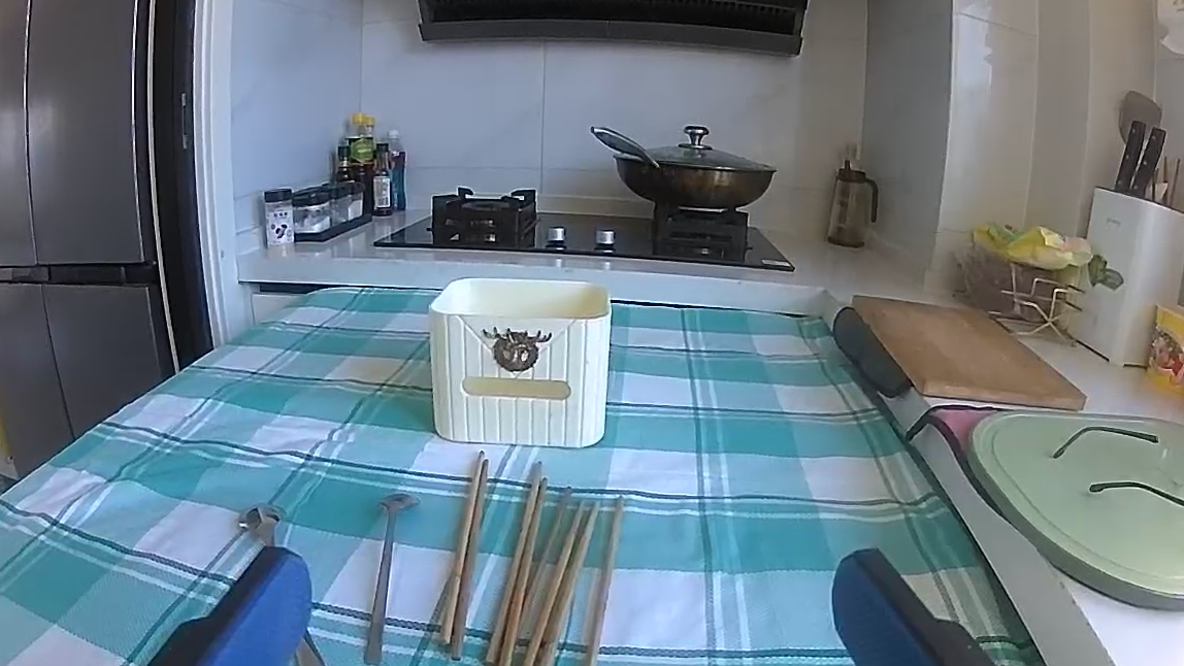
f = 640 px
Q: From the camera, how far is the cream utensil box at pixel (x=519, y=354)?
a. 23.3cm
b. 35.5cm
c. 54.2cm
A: c
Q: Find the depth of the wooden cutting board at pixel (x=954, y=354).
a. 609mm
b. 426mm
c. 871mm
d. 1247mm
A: a
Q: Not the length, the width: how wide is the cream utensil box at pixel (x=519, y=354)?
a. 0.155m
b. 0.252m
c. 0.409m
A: a
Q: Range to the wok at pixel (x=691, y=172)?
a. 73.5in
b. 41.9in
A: b
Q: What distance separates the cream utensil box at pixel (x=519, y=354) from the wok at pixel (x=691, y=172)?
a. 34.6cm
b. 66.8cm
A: b
